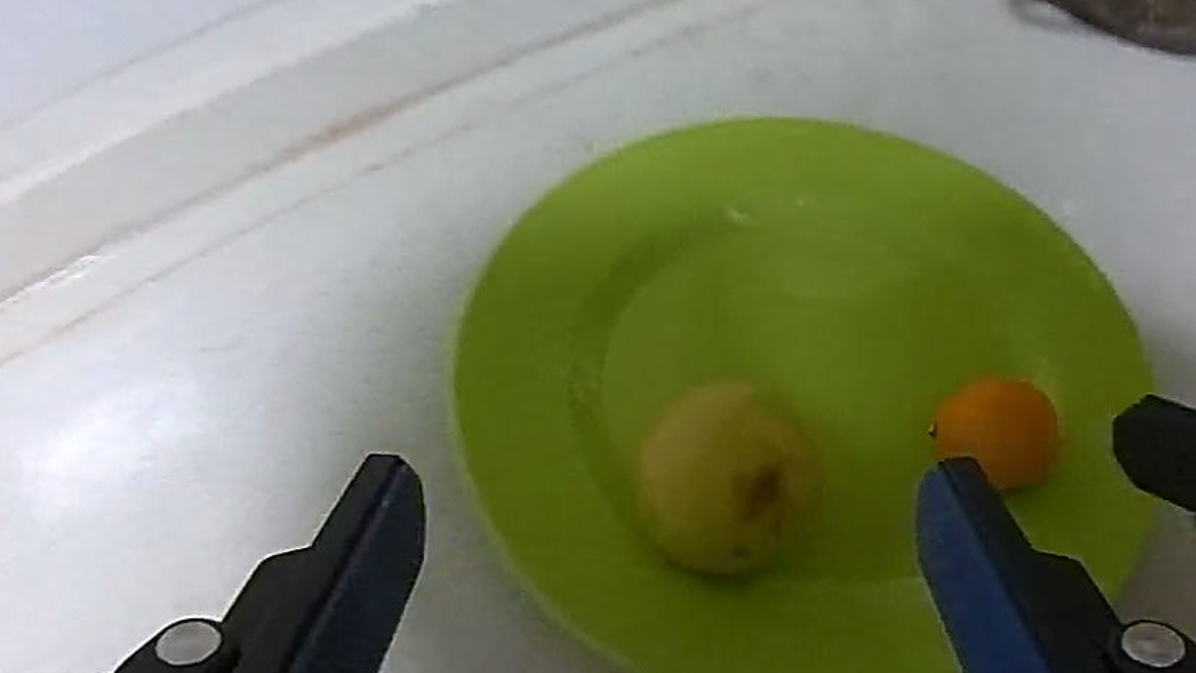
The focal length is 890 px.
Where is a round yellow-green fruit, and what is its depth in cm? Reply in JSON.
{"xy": [726, 482], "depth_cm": 19.7}
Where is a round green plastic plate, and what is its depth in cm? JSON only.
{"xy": [797, 186], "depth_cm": 32.0}
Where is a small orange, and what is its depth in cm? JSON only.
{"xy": [995, 435], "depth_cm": 22.9}
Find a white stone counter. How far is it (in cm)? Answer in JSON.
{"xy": [104, 416], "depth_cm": 24.8}
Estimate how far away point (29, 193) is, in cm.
25.8
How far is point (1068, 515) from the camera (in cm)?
23.0
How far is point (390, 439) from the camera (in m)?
0.25
